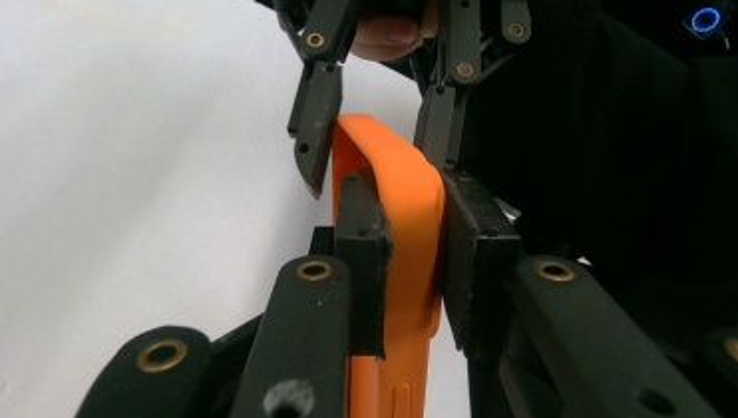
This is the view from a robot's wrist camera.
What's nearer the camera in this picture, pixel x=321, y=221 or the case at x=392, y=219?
The case at x=392, y=219.

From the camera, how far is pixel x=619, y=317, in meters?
Approximately 0.062 meters.

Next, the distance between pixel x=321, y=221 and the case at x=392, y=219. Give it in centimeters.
Approximately 23.2 centimeters.

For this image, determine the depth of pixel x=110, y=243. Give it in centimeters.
Approximately 23.9 centimeters.

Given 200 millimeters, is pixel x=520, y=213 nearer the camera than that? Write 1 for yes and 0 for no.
0

